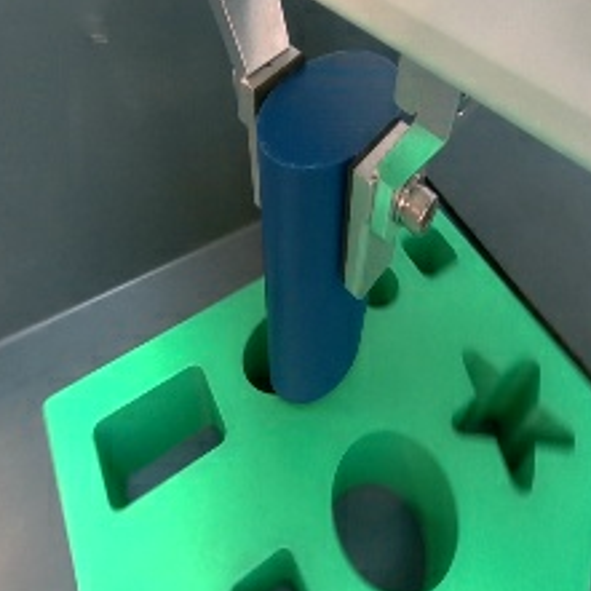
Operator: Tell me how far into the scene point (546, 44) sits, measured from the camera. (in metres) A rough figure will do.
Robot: 0.06 metres
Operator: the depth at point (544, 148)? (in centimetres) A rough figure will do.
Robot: 28 centimetres
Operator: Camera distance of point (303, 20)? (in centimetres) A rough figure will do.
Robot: 27 centimetres
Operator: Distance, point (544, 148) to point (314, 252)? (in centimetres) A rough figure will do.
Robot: 23 centimetres
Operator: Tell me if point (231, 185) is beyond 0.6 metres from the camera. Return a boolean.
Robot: false
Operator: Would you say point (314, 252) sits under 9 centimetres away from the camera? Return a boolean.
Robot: false
